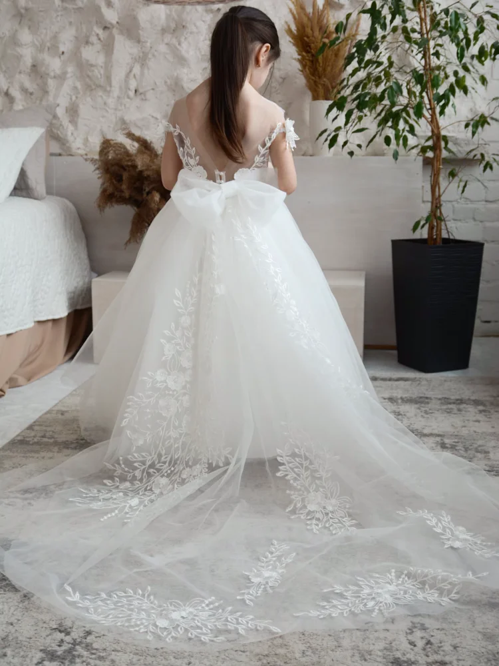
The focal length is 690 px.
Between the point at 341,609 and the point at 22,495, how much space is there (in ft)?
2.94

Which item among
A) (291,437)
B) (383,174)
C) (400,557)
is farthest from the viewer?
(383,174)

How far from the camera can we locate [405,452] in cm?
183

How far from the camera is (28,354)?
2852 millimetres

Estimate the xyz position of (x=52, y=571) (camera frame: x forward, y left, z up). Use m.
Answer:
(1.40, 0.40, -0.48)

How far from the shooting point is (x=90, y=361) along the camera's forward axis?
2.33m

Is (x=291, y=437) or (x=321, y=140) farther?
(x=321, y=140)

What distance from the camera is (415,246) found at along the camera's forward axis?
2.92 m

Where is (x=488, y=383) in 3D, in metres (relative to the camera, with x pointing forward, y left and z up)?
(2.80, -0.96, -0.21)

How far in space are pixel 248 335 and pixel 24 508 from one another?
0.70 metres

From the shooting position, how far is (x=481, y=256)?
294 cm

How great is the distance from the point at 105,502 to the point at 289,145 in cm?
111

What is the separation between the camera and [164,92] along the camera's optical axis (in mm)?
3438

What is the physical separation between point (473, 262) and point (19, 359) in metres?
1.90

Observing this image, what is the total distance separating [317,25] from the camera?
308 centimetres

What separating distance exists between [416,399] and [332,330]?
0.79m

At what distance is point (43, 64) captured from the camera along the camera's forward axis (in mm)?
3469

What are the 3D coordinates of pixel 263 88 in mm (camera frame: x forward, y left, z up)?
(3377, -70, 1187)

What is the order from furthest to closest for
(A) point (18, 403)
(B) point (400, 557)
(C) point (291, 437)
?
(A) point (18, 403), (C) point (291, 437), (B) point (400, 557)

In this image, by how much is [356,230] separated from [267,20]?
61.9 inches

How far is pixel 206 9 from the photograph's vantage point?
3344 mm

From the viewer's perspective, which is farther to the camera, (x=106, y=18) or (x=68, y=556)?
(x=106, y=18)

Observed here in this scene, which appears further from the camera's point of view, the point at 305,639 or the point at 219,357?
the point at 219,357
